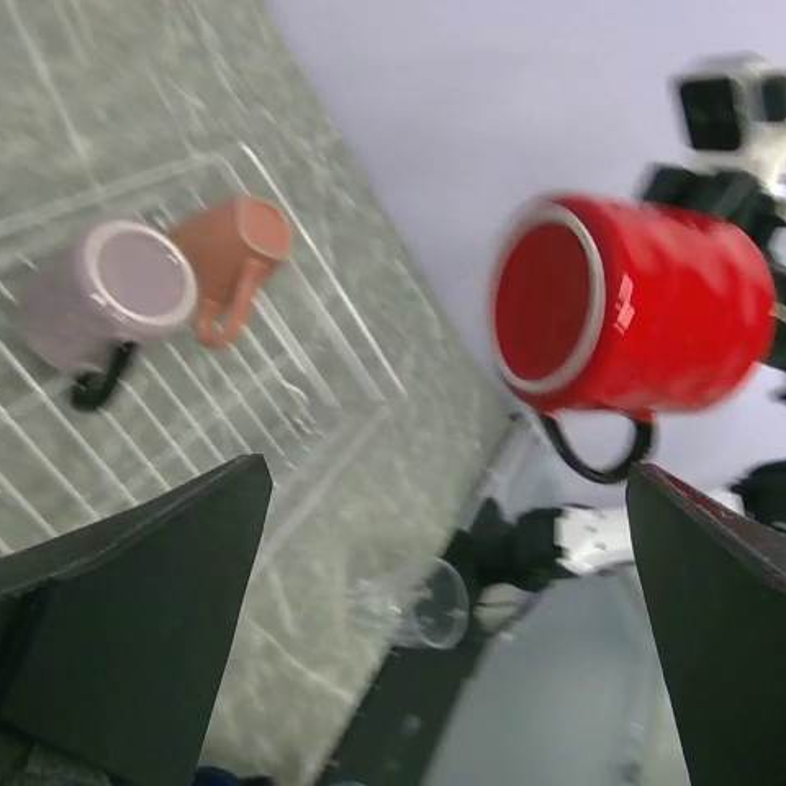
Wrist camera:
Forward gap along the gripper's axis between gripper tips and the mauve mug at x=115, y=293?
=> Roughly 22 centimeters.
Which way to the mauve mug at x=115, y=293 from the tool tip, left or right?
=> The answer is left.
